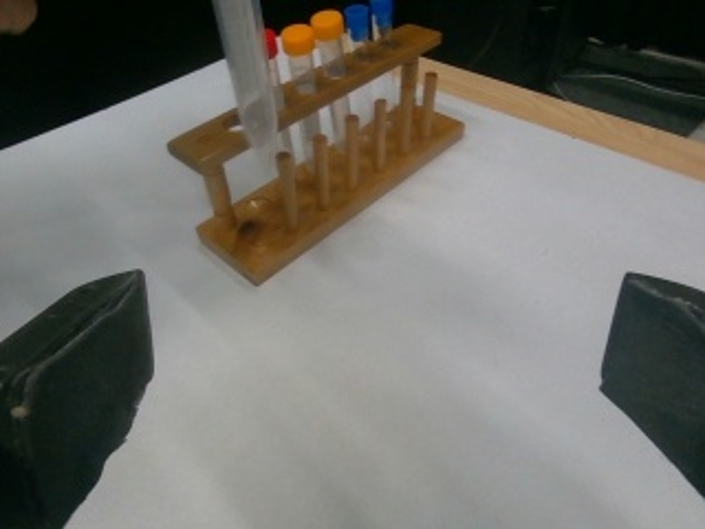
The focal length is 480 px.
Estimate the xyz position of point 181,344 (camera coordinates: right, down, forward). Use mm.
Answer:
(-103, 48, 282)

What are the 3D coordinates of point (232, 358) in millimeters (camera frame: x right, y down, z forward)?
(-70, 54, 275)

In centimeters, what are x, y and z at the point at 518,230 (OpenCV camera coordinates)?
(11.7, -2.4, 34.6)

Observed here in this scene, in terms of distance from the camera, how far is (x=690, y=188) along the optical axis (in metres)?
0.372

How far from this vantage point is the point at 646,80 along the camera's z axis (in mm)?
1779

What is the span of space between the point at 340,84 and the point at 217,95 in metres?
0.236

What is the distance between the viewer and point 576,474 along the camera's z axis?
0.227 metres

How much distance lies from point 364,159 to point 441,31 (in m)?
1.351

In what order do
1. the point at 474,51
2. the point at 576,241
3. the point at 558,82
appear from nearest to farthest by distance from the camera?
the point at 576,241
the point at 474,51
the point at 558,82

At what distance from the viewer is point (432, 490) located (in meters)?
0.223

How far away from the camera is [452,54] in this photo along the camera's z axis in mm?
1548

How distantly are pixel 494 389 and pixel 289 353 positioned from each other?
114 millimetres

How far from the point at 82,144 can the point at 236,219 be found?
228mm

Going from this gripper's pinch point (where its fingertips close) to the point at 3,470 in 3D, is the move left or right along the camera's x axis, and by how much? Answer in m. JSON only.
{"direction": "left", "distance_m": 0.043}

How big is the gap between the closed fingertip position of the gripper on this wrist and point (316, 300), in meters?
0.195

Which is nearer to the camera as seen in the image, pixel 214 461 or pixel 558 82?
pixel 214 461

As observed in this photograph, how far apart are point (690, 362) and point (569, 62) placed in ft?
6.654

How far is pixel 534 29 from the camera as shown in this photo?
1.551 meters

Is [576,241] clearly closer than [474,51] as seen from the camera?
Yes

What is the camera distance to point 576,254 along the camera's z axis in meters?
0.327

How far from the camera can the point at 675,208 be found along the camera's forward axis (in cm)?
35.7

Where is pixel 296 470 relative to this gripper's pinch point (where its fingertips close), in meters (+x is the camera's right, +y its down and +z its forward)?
(-0.030, 0.093, 0.117)

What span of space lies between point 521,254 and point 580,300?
0.049 metres

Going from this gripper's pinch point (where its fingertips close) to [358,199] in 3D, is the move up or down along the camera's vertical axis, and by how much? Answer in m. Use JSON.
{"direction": "up", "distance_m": 0.054}

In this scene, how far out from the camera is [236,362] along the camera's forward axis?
0.897 feet

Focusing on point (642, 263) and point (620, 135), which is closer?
point (642, 263)

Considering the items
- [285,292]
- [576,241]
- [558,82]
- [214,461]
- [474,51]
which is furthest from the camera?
[558,82]
